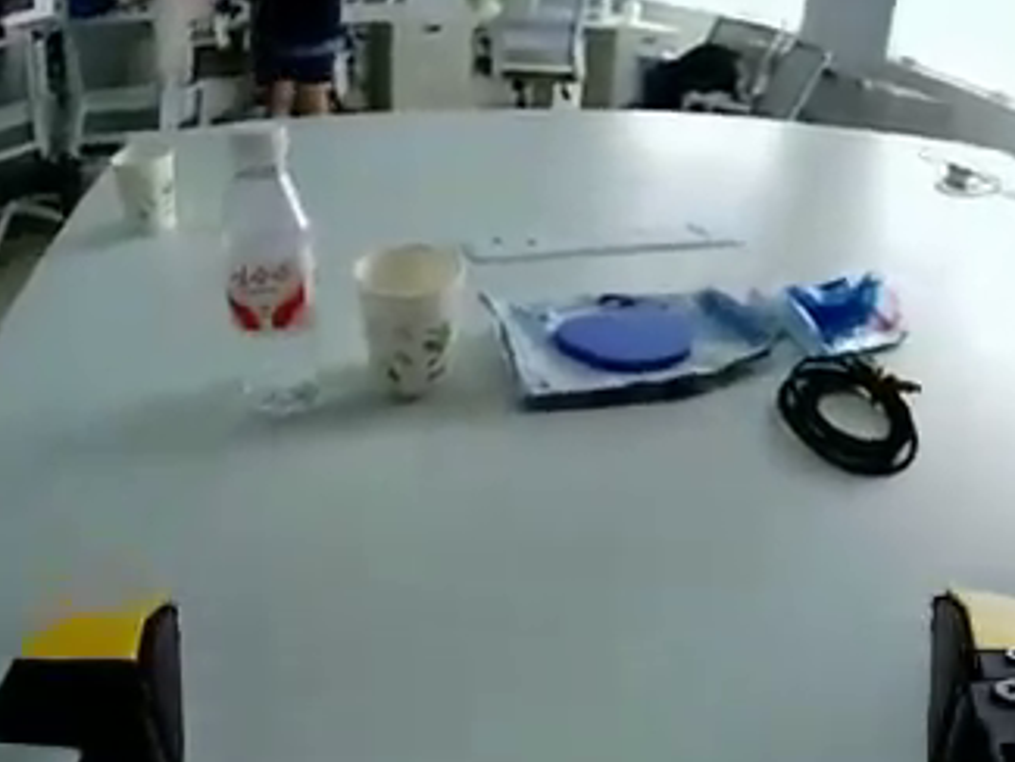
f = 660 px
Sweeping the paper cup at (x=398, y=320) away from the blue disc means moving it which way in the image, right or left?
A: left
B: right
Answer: A
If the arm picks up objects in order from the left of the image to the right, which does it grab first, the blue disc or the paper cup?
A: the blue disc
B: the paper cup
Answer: B
